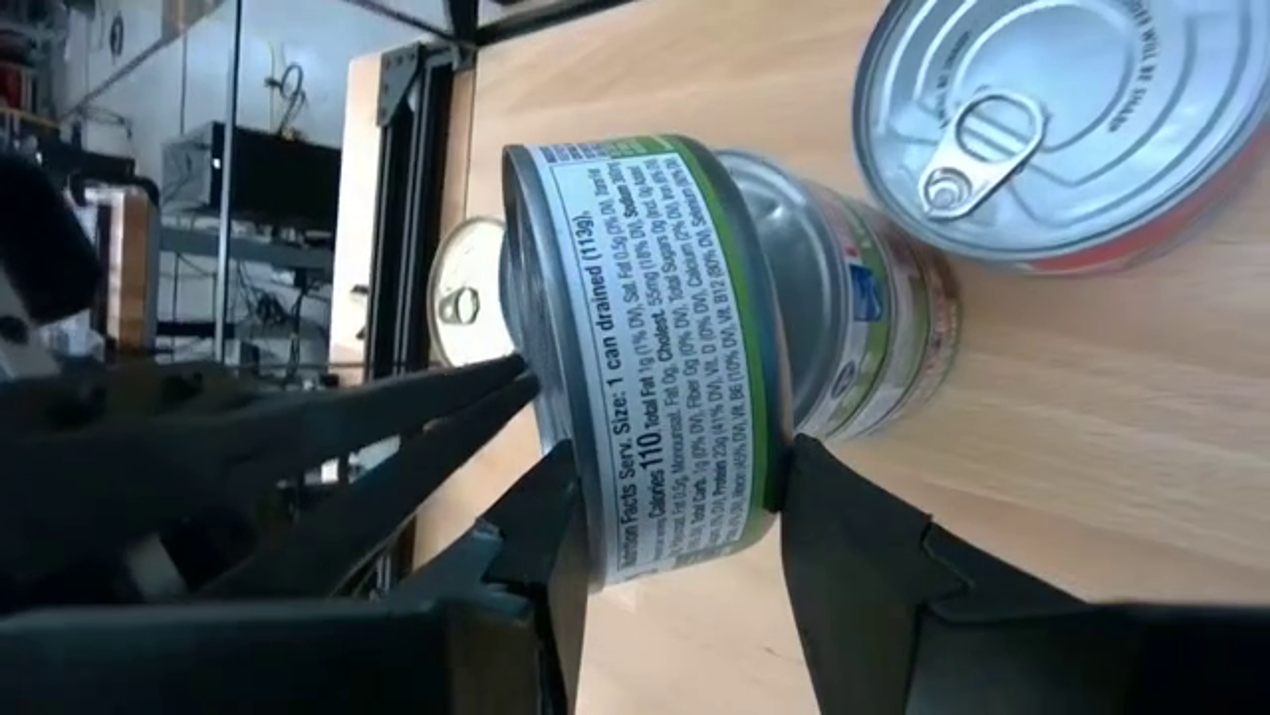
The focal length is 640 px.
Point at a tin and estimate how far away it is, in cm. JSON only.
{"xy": [641, 288], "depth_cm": 9.0}
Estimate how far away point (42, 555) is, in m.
0.094
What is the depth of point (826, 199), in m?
0.159
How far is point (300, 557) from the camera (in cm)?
10.5
